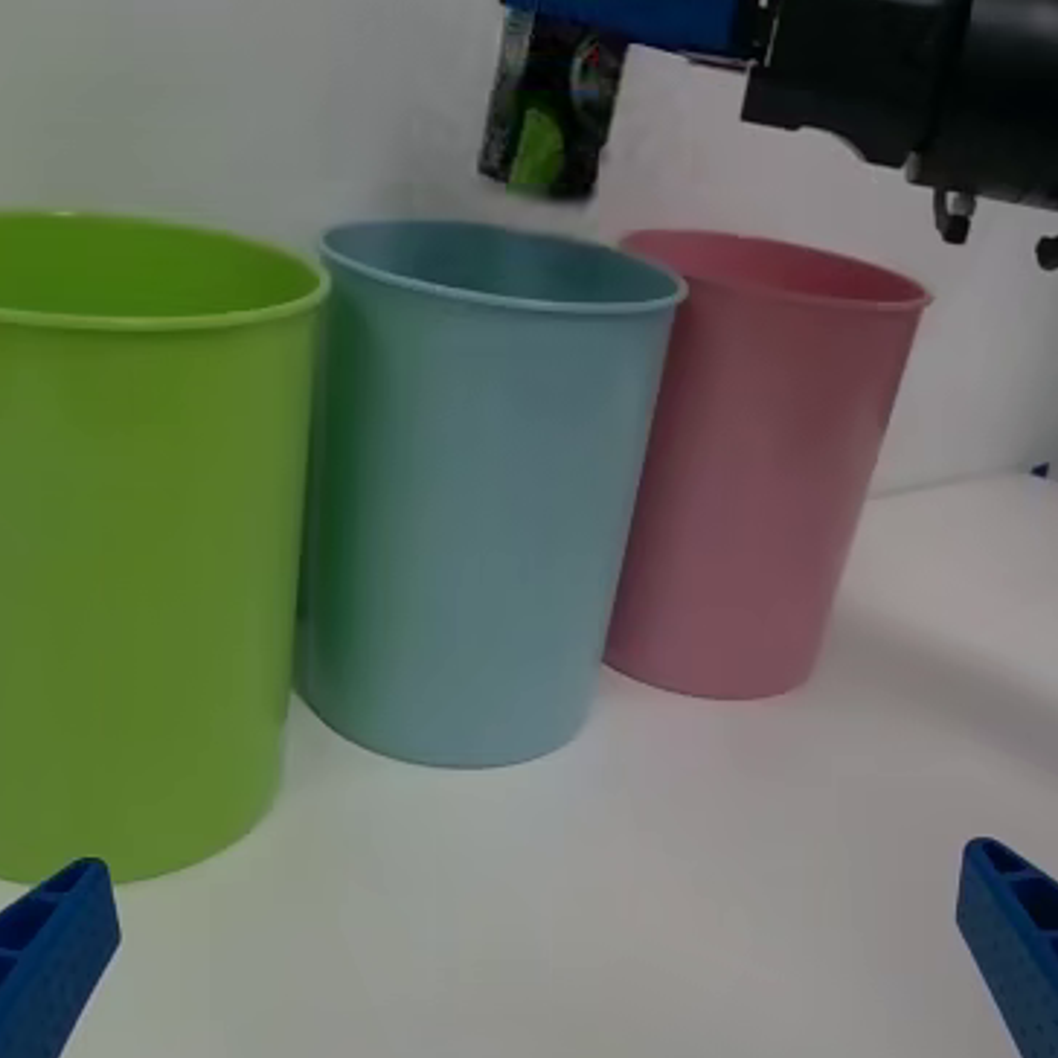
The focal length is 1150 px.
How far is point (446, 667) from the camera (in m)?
0.490
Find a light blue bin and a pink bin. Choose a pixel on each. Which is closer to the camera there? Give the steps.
Light blue bin: at (478, 460), depth ≈ 44.6 cm
Pink bin: at (777, 396), depth ≈ 52.1 cm
Depths: 44.6 < 52.1
Closer to the camera: light blue bin
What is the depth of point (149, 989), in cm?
37.5
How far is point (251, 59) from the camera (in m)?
0.509
